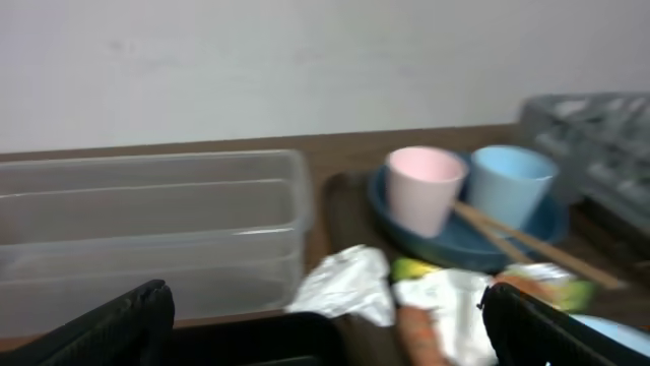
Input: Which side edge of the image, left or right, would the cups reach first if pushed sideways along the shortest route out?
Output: Right
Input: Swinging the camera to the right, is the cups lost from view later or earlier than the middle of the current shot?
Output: Later
